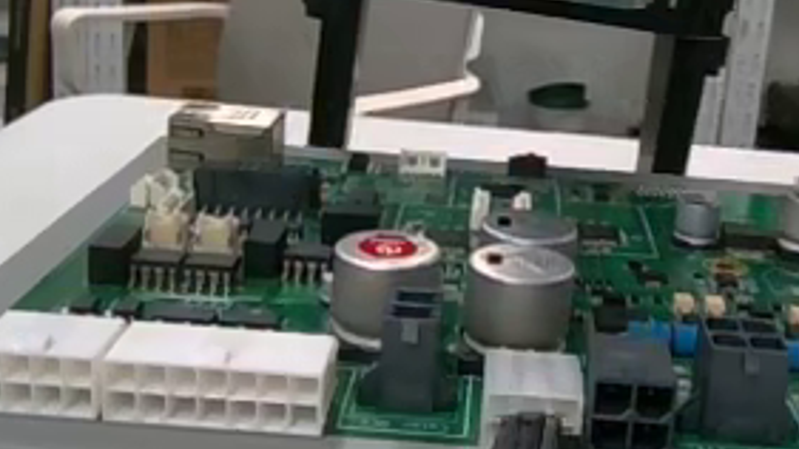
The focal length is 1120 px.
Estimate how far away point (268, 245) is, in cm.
21.9
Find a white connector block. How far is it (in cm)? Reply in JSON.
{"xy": [21, 362], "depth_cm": 16.1}
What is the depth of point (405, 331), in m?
0.170
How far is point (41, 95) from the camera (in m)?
2.343
